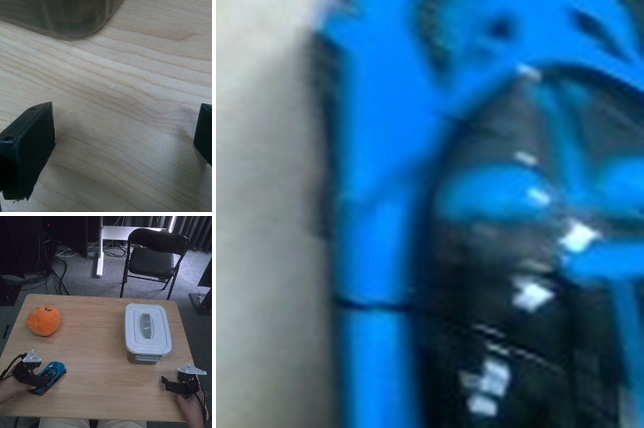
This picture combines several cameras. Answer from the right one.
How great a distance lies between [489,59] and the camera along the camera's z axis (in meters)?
0.122

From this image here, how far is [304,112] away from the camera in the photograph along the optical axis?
0.143 meters

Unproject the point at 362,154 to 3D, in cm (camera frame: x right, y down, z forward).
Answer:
(-0.9, -0.8, 11.4)

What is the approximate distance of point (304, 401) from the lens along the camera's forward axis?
5.04 inches

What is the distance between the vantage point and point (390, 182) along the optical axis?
0.369ft

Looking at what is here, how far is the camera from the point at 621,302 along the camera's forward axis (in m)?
0.103

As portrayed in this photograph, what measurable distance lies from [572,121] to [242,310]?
0.181 ft

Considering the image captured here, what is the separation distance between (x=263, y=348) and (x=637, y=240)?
0.057m

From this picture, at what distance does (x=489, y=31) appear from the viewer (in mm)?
124

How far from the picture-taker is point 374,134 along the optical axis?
4.53 inches

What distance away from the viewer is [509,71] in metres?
0.121

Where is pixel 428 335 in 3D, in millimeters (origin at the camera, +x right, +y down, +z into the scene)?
(0, 14, 104)

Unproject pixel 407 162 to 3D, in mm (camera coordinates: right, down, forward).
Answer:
(-3, -7, 114)

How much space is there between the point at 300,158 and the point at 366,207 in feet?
0.109

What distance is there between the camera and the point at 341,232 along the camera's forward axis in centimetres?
11.1

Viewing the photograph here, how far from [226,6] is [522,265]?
0.245ft
